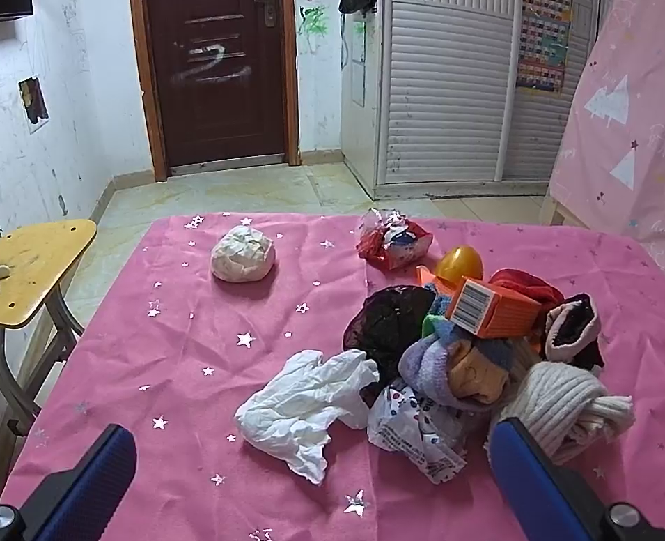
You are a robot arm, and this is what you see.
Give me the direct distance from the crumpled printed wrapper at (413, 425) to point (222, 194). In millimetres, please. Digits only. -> 2232
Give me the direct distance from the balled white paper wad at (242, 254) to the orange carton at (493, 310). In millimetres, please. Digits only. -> 210
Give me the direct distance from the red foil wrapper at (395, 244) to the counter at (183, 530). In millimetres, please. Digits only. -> 273
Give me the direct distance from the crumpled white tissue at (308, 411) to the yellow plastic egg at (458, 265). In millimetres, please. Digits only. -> 171
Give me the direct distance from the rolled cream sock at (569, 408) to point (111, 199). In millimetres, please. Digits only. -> 2589
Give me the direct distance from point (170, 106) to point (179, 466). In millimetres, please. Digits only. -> 2490
